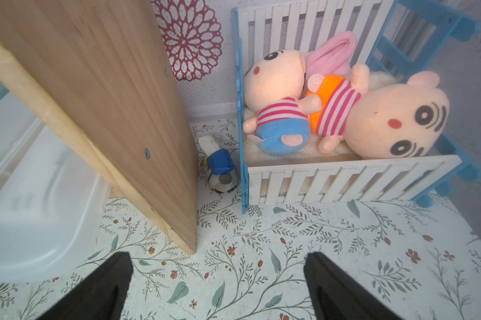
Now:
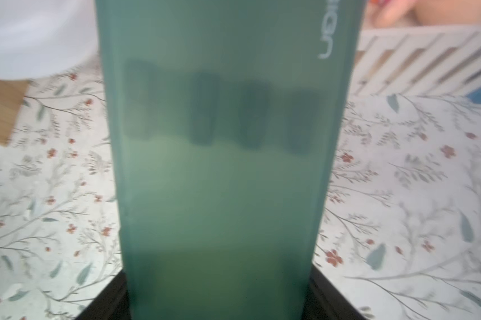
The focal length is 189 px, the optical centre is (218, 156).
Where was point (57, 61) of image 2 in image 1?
[55, 272]
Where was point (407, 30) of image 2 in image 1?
[340, 164]
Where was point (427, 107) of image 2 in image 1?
[383, 211]
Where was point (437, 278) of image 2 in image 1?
out of view
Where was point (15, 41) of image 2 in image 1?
[27, 269]
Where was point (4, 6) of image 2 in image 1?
[26, 237]
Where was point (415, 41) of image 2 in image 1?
[349, 171]
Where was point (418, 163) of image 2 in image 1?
[391, 270]
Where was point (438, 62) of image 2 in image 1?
[375, 181]
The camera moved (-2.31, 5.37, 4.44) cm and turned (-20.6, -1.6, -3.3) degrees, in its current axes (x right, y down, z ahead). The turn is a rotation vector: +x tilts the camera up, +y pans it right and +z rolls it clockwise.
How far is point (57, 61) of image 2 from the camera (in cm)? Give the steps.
Same point in image 1: (55, 272)
Lens distortion: small, but non-square pixels can throw off triangulation
Depth by eye: about 8.2 cm
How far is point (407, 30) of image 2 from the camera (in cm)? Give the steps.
Same point in image 1: (340, 164)
Lens distortion: small, but non-square pixels can throw off triangulation
Depth by eye: about 19.9 cm
